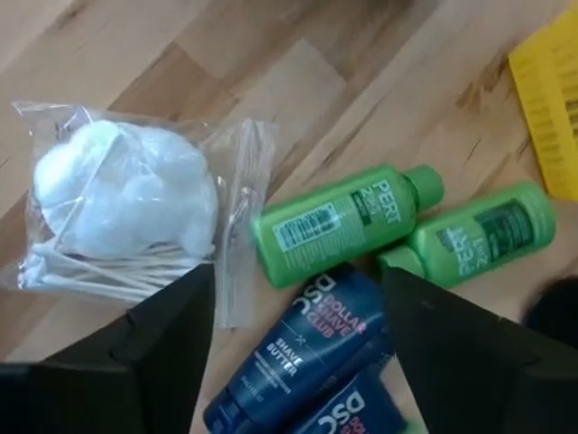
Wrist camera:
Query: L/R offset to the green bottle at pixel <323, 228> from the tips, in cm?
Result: 1.8 cm right, roughly.
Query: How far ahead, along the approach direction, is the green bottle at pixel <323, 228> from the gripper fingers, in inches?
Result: 2.8 in ahead.
